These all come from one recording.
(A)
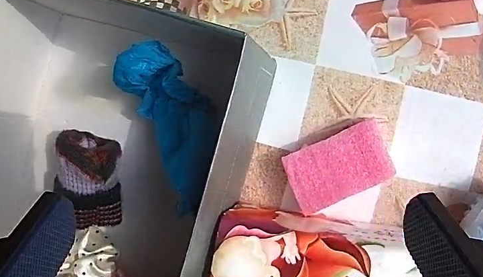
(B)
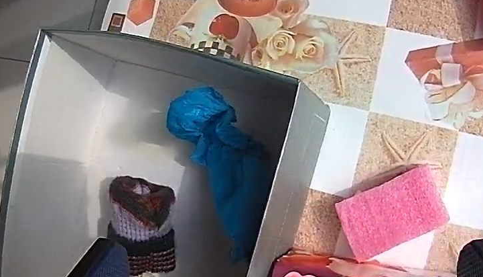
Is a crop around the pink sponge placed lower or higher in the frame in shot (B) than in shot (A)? lower
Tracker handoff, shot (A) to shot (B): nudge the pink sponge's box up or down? down
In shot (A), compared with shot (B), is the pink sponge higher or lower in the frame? higher
